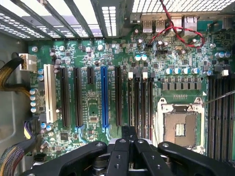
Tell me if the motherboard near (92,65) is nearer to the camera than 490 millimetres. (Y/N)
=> Y.
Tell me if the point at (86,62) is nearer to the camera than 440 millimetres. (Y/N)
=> Y.
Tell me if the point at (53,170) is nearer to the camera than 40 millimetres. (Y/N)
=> N.
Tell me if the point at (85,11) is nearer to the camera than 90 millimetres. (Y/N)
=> N.
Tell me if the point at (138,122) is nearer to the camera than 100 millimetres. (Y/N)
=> N.
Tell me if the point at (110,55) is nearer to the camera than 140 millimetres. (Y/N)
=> N.
